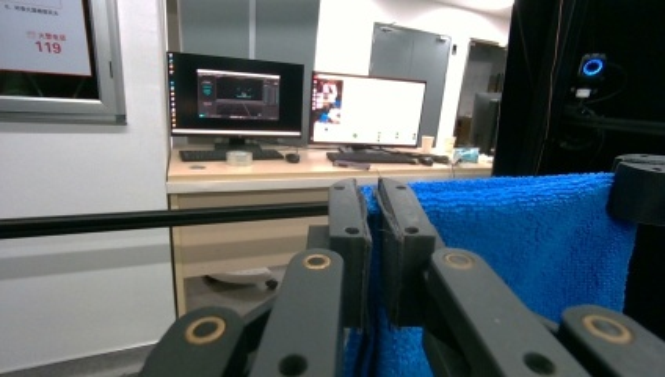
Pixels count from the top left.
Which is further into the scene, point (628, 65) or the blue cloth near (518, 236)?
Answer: point (628, 65)
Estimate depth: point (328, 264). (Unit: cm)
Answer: 6.5 centimetres
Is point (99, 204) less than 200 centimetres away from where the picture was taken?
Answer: yep
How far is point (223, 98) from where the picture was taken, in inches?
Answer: 60.4 inches
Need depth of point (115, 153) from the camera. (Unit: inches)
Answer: 42.0 inches
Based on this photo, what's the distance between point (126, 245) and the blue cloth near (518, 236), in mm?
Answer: 1298 millimetres
